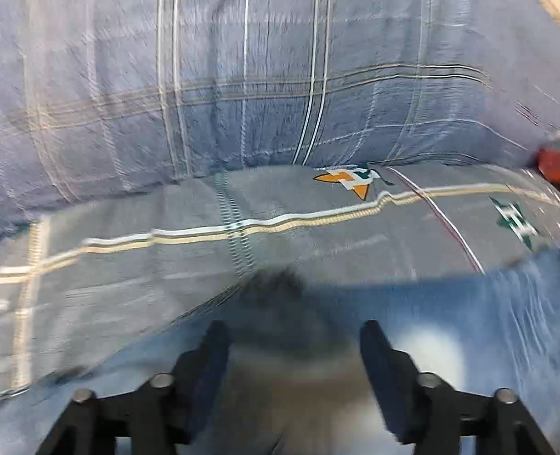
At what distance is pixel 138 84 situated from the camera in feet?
0.703

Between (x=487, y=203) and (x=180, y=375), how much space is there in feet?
1.315

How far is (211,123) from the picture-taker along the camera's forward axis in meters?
0.265

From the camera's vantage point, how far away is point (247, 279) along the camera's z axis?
7.95 inches

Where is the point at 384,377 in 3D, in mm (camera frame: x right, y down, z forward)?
(36, 51, 83)

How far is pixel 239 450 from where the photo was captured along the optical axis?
0.117 meters

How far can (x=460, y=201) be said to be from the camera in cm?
30.4

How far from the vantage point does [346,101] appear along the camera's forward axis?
0.298m

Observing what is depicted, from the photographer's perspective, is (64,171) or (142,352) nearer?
(142,352)

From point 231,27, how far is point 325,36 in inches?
3.87

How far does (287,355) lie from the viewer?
158 millimetres

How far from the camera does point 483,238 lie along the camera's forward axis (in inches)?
10.35

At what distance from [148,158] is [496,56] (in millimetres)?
545

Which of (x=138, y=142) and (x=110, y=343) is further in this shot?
(x=138, y=142)

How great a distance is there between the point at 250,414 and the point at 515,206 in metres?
0.445

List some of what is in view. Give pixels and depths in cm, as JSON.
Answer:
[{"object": "big blue striped quilt roll", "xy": [248, 76], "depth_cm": 24.9}, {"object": "patterned bedsheet", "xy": [156, 269], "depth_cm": 20.3}]

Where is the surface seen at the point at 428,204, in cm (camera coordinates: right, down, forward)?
(16.7, -2.8, 28.8)

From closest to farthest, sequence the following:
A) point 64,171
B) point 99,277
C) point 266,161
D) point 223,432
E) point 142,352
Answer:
1. point 223,432
2. point 142,352
3. point 99,277
4. point 64,171
5. point 266,161
